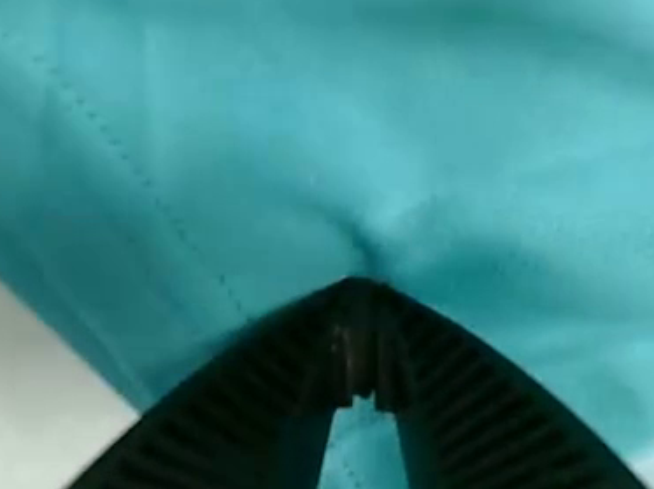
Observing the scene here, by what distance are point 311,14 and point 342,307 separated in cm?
4.3

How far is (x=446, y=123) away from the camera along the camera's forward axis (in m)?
0.118

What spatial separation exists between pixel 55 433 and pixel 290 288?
0.044 meters

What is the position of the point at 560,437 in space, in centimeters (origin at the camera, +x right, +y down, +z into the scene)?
(2.7, 2.3, 9.2)

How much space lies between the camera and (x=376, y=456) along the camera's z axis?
0.452 ft

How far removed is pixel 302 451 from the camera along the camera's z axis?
10.2cm

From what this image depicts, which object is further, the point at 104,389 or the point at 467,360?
the point at 104,389

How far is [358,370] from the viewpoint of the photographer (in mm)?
120

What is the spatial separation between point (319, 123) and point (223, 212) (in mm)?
20

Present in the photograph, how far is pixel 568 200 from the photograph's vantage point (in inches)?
4.76

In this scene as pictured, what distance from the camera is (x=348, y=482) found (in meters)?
0.141

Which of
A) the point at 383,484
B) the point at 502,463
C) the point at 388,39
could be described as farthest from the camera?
the point at 383,484

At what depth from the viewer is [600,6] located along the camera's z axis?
0.109 m

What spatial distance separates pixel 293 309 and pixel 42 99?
0.047 meters

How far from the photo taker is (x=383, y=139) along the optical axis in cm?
11.9

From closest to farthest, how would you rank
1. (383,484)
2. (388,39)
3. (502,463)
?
(502,463) → (388,39) → (383,484)

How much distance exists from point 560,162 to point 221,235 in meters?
0.054

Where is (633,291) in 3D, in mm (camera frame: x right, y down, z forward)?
(50, 8, 126)

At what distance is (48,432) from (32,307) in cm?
2.3

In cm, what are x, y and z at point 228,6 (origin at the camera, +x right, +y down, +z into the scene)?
(-1.4, -3.4, 11.2)

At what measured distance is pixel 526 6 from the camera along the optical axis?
110mm

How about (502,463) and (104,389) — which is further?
(104,389)

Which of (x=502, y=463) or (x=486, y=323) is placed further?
(x=486, y=323)
